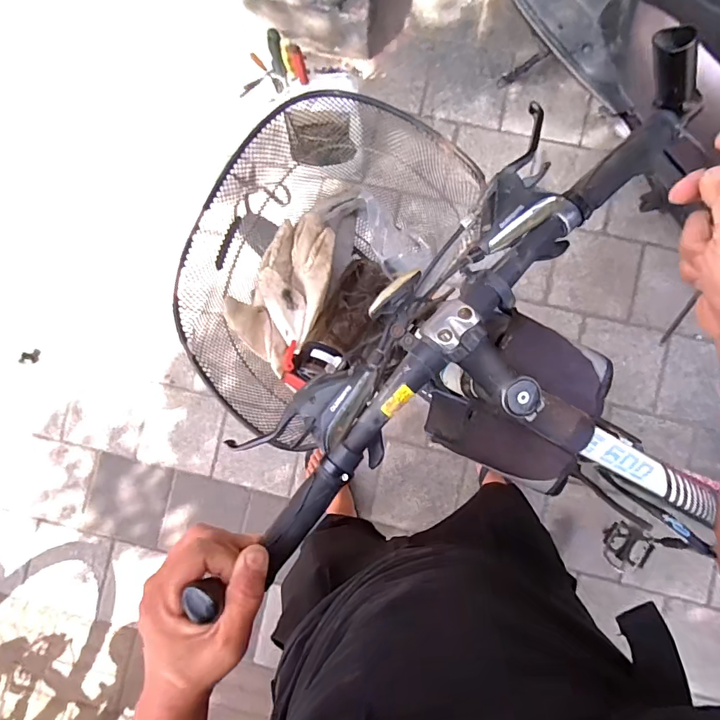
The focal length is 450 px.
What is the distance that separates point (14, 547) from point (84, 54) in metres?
1.73

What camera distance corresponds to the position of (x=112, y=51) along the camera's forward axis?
1.67 m

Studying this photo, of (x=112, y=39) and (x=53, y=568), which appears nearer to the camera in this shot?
(x=53, y=568)

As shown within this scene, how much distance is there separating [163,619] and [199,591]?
31 mm

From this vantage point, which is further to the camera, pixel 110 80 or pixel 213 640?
pixel 110 80

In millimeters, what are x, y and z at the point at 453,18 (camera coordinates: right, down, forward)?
(287, -1052, 1377)

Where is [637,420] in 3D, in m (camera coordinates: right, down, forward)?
(0.821, 0.178, 1.321)

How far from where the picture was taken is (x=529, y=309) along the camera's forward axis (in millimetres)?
1335

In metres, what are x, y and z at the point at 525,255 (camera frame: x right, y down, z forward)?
(0.145, -0.092, 0.391)

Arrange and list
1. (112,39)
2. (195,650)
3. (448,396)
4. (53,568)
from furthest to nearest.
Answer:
1. (112,39)
2. (53,568)
3. (448,396)
4. (195,650)

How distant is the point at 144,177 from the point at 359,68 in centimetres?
97.2

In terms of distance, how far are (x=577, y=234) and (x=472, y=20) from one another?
0.74 metres

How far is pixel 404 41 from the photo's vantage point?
1391 millimetres

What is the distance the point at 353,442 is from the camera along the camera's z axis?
388 millimetres

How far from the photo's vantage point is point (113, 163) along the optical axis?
176.1 cm

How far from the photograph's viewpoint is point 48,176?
169.5cm

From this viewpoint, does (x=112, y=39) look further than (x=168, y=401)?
Yes

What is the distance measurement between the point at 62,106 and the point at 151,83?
33.6cm

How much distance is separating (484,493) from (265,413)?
1.703 feet

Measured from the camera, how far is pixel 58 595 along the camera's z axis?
134.7 centimetres

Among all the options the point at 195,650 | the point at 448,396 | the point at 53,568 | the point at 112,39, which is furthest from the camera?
the point at 112,39

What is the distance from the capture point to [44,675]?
132.9 centimetres

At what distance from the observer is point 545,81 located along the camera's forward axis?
136.9 centimetres
